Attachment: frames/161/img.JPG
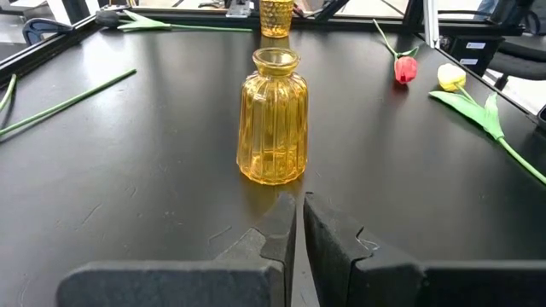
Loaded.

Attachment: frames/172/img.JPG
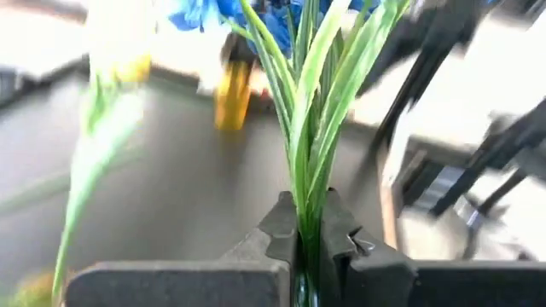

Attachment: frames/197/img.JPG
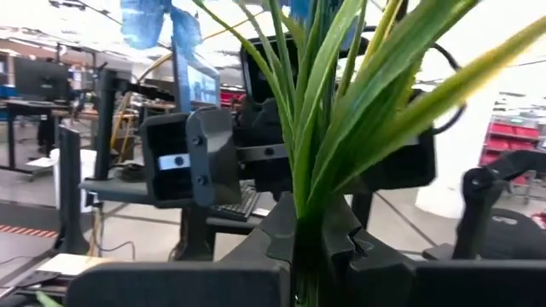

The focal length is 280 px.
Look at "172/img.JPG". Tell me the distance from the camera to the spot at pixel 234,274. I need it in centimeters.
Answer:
The camera depth at the spot at pixel 234,274 is 3.4 centimetres.
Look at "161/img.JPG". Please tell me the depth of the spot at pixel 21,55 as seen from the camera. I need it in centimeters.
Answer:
The distance from the camera to the spot at pixel 21,55 is 43.6 centimetres.
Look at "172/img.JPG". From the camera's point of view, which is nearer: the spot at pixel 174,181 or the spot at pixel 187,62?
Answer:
Looking at the spot at pixel 174,181 and the spot at pixel 187,62, the camera sits closer to the spot at pixel 174,181.
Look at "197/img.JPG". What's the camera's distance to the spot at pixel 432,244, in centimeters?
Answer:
The camera sees the spot at pixel 432,244 at a depth of 323.2 centimetres.
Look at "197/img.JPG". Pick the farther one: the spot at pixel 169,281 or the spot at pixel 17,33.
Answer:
Of the spot at pixel 169,281 and the spot at pixel 17,33, the one farther from the camera is the spot at pixel 17,33.
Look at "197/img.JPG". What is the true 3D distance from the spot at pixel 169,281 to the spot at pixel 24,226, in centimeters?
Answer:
The distance from the spot at pixel 169,281 to the spot at pixel 24,226 is 334.4 centimetres.
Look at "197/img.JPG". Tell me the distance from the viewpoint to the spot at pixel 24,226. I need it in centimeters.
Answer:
Relative to the camera, the spot at pixel 24,226 sits at a depth of 245.0 centimetres.
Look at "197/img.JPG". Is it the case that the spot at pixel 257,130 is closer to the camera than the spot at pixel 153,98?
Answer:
Yep
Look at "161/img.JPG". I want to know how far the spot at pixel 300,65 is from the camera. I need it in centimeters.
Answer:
The range from the camera to the spot at pixel 300,65 is 48.0 centimetres.
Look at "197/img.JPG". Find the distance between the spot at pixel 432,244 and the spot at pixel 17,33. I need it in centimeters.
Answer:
The 3D distance between the spot at pixel 432,244 and the spot at pixel 17,33 comes to 627.8 centimetres.
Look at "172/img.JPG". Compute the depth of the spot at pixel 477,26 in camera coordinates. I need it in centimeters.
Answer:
The spot at pixel 477,26 appears at a camera distance of 45.1 centimetres.
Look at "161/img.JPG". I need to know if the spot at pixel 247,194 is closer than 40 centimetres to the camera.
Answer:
Yep
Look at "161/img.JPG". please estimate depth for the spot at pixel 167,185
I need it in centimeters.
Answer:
From where the picture was taken, the spot at pixel 167,185 is about 25.5 centimetres away.
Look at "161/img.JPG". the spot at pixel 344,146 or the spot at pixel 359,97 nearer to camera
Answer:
From the camera's viewpoint, the closer of the spot at pixel 344,146 and the spot at pixel 359,97 is the spot at pixel 344,146.
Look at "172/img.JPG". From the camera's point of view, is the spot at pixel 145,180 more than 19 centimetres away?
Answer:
Yep
